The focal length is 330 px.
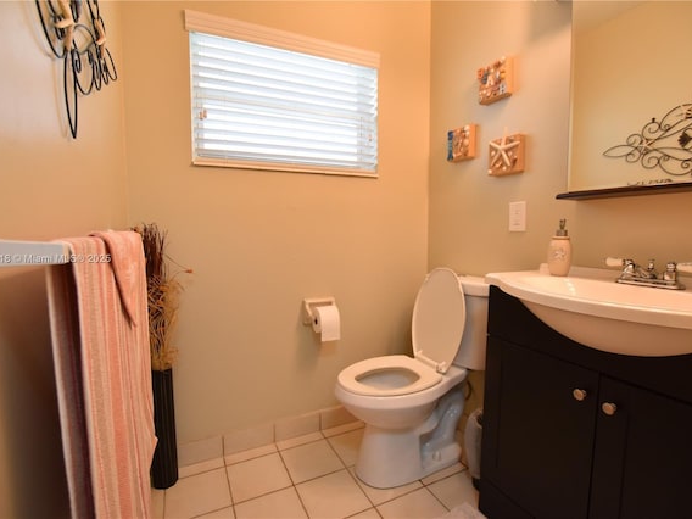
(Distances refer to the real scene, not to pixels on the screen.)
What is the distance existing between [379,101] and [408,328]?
1324 millimetres

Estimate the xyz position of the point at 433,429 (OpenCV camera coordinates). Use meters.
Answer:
(0.41, 0.81, 1.57)

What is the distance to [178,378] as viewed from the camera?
154 cm

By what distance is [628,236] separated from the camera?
1.13 metres

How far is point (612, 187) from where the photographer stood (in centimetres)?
112

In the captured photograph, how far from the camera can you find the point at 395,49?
6.08ft

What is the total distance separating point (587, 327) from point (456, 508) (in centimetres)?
96

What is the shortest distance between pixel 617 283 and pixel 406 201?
111cm

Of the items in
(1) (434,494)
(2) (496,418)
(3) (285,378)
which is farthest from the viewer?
(3) (285,378)

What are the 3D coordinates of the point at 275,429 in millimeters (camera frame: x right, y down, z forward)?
(-370, 895, 1739)

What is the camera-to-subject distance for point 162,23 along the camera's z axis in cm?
142

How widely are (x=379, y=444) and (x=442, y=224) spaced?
118 cm

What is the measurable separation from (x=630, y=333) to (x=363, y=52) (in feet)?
5.63

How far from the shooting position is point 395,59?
1.86 metres

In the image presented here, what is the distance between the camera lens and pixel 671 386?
2.45ft

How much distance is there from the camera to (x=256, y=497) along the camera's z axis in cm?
138

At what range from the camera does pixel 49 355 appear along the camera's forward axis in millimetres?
649

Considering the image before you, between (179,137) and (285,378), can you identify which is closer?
(179,137)

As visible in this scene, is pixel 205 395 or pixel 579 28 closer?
pixel 579 28

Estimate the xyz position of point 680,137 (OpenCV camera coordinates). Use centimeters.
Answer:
(101, -37, 100)

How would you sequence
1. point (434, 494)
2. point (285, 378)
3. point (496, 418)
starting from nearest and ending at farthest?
point (496, 418) < point (434, 494) < point (285, 378)

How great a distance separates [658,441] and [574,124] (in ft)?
3.44
